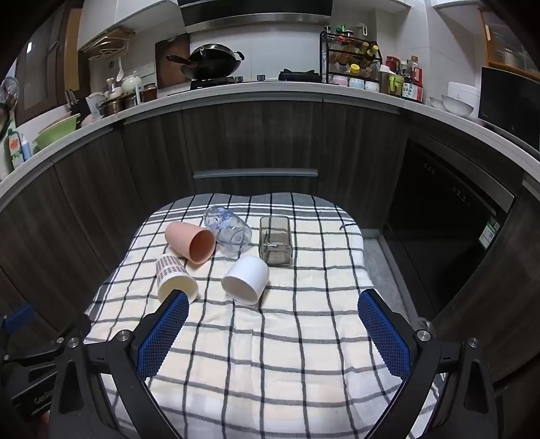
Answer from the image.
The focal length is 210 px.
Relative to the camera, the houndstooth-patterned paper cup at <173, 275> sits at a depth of 11.7 inches.
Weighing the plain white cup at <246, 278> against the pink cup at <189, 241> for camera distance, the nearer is the plain white cup.
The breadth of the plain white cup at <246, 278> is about 2.4 inches.
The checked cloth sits 11.3 inches from the camera.
